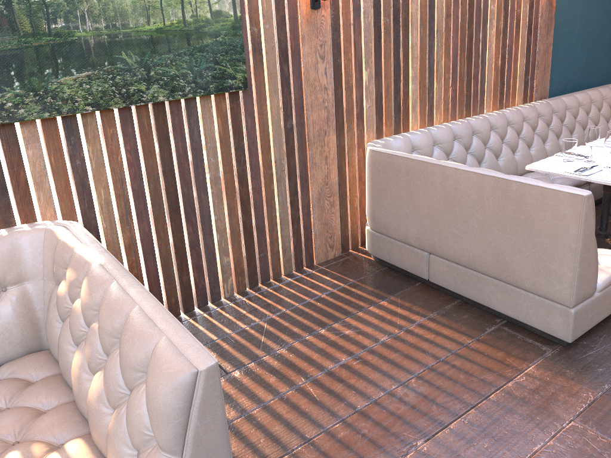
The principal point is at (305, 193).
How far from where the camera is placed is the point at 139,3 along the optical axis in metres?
2.72

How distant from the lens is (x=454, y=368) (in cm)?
268

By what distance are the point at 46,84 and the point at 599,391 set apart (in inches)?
118

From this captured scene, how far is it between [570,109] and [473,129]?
1.48 meters

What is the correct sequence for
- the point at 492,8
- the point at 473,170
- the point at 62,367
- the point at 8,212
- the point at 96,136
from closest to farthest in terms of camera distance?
the point at 62,367, the point at 8,212, the point at 96,136, the point at 473,170, the point at 492,8

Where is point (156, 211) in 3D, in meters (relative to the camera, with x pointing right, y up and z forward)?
(-0.88, -0.11, 3.09)

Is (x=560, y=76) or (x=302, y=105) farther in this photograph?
(x=560, y=76)

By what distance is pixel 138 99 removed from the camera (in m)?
2.82

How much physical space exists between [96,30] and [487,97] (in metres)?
3.40

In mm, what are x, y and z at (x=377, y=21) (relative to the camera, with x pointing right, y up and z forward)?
(515, 1233, 3779)

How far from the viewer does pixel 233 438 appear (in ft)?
7.59

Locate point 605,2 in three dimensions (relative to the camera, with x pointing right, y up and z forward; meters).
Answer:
(3.22, 2.04, 5.65)

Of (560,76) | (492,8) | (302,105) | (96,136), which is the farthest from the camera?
(560,76)

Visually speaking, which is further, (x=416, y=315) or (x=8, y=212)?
(x=416, y=315)

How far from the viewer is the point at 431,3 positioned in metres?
4.06

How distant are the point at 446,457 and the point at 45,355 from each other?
6.06 ft

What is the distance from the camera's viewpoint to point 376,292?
3.47 m

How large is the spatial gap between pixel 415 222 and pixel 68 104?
215 centimetres

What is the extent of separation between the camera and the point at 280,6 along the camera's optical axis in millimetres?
3289

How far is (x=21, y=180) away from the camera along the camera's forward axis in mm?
2637

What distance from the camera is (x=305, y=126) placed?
11.8 feet

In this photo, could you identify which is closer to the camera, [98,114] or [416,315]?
[98,114]

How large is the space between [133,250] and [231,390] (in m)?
1.00
